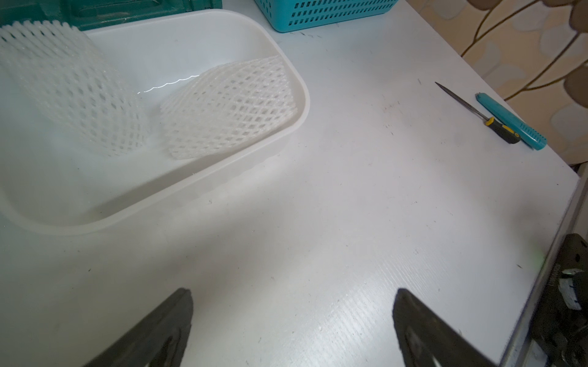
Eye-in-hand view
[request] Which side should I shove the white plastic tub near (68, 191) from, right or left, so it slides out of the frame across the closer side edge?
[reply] right
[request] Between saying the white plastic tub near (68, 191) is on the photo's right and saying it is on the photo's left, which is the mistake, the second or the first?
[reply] the first
